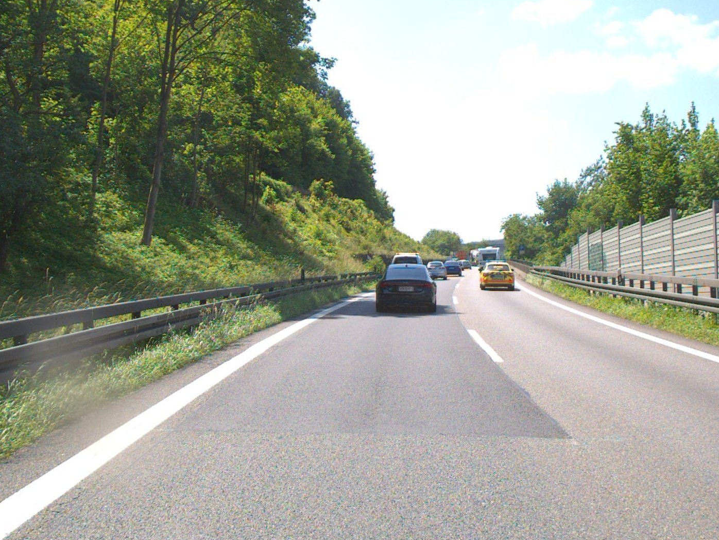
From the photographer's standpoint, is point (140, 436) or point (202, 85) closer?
point (140, 436)

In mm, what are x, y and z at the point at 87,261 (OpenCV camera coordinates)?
(-9224, -291, 28459)

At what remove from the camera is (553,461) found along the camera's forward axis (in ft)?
21.4

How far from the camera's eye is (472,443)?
23.4ft

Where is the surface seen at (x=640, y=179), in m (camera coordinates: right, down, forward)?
(12.31, -3.77, 36.06)

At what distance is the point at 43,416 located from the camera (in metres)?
7.49

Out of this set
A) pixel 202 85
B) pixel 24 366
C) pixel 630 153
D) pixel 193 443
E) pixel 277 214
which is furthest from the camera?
pixel 277 214

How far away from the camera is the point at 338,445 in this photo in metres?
6.96

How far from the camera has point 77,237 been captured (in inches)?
1221

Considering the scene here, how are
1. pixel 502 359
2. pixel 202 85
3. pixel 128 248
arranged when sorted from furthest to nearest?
pixel 202 85, pixel 128 248, pixel 502 359

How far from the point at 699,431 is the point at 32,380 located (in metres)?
6.42

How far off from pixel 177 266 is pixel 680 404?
2591 centimetres

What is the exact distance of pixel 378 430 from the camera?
300 inches

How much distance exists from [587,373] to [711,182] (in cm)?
2058

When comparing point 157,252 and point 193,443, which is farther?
point 157,252

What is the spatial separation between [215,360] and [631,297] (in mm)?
18492

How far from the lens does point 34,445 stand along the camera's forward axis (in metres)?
6.84

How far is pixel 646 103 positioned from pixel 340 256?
22133mm

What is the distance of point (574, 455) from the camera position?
6733mm

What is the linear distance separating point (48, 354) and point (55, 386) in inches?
24.2

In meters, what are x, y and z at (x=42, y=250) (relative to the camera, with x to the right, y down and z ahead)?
(-10.48, -0.62, 27.80)

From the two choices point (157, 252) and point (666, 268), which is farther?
point (157, 252)

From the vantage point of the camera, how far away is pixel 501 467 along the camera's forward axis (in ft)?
20.6
